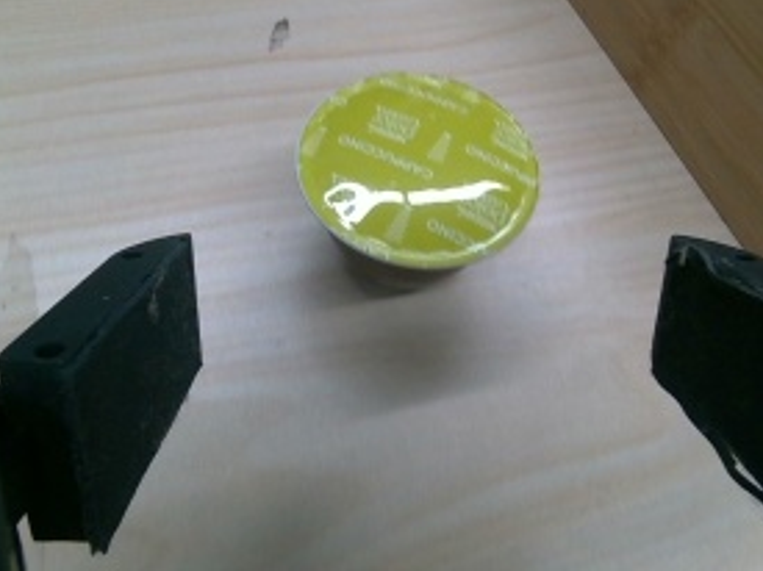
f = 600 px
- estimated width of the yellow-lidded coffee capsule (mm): 48
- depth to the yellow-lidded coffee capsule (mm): 121
